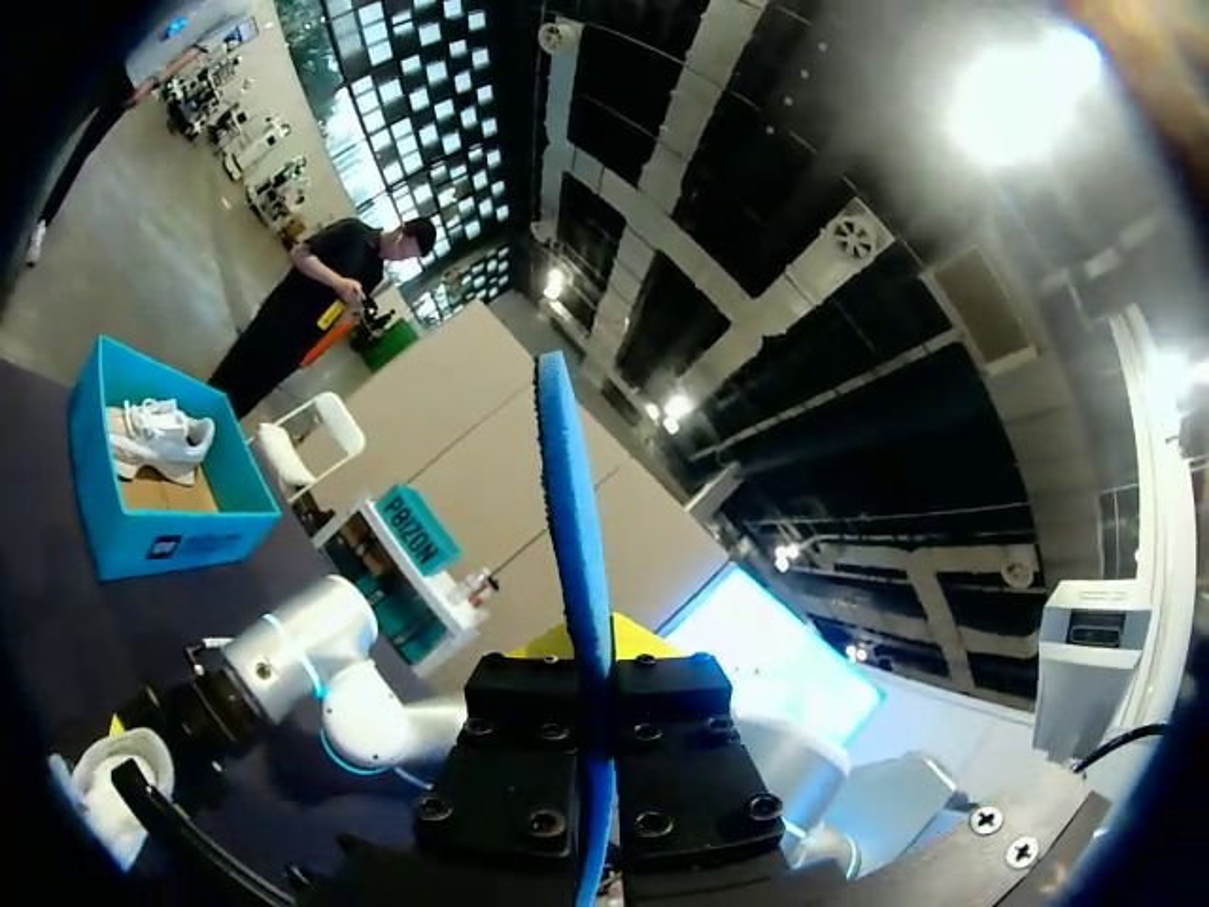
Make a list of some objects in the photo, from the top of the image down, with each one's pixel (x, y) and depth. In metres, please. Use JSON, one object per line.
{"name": "green bin", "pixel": [401, 335], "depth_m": 5.147}
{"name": "white chair", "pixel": [271, 439], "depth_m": 1.508}
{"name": "teal cardboard box", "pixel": [403, 509], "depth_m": 1.585}
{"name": "white table", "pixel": [439, 592], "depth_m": 1.582}

